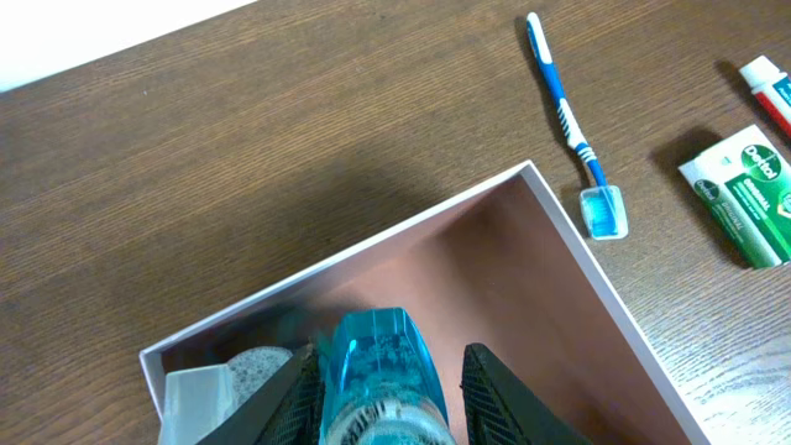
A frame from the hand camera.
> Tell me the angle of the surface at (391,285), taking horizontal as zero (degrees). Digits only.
0
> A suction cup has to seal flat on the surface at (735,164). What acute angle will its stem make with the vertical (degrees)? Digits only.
3
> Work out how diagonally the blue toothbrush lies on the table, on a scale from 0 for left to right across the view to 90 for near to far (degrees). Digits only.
80
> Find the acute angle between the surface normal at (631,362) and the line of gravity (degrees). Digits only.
87
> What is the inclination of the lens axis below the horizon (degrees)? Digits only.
74
